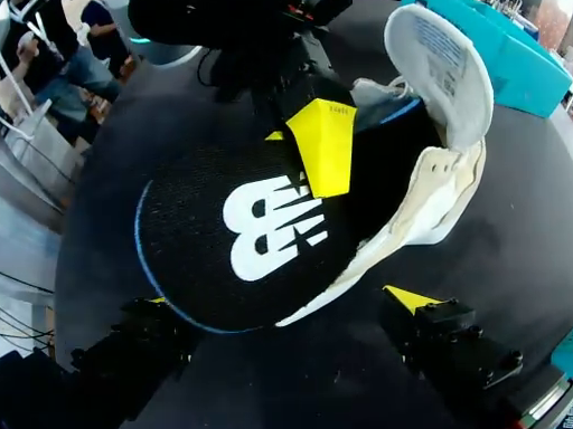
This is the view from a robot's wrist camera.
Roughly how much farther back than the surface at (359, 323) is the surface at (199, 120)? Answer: About 103 mm.
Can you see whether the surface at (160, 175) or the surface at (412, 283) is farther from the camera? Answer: The surface at (412, 283) sits farther back.
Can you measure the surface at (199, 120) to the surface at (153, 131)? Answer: That's roughly 72 mm.
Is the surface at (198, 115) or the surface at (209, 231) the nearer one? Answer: The surface at (209, 231), by the look of it.
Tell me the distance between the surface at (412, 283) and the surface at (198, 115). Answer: Roughly 309 mm in a straight line.
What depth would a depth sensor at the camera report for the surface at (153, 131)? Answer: Close to 273 mm.
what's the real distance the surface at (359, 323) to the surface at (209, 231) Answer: About 155 mm apart.
